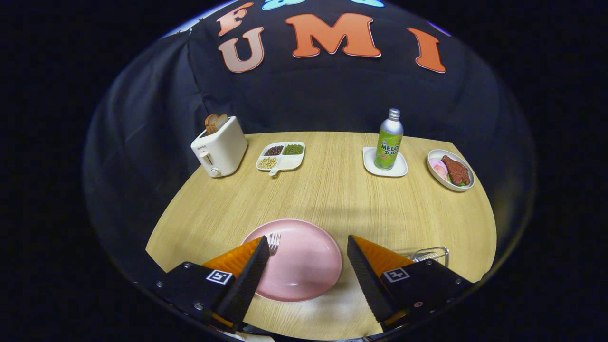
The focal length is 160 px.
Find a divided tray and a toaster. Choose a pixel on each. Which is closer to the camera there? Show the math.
Divided tray: at (280, 156), depth ≈ 49.8 cm
Toaster: at (219, 147), depth ≈ 40.6 cm
Depths: 40.6 < 49.8
Closer to the camera: toaster
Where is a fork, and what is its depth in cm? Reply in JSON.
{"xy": [273, 240], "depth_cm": 28.9}
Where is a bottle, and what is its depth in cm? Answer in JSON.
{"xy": [388, 140], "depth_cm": 33.5}
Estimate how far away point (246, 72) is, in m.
0.549
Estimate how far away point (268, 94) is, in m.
0.632
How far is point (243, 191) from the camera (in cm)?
42.3
